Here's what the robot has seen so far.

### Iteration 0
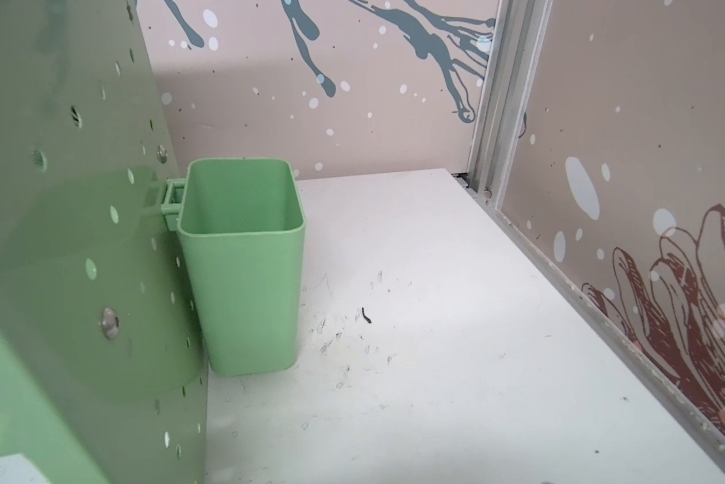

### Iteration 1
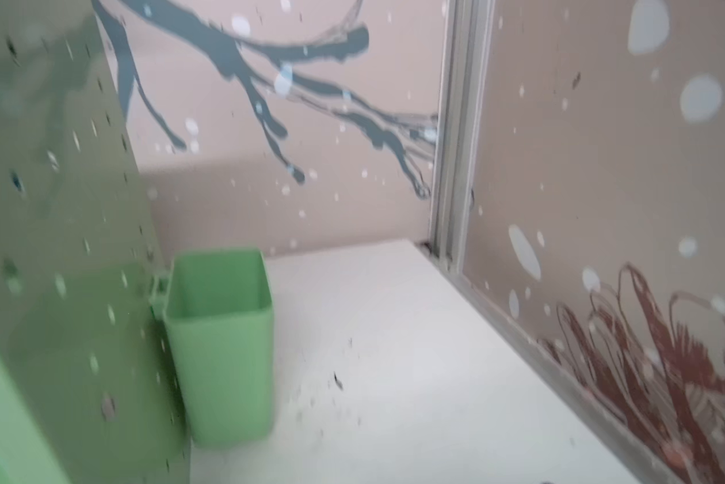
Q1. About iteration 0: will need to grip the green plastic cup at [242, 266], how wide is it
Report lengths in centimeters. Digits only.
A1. 5.6

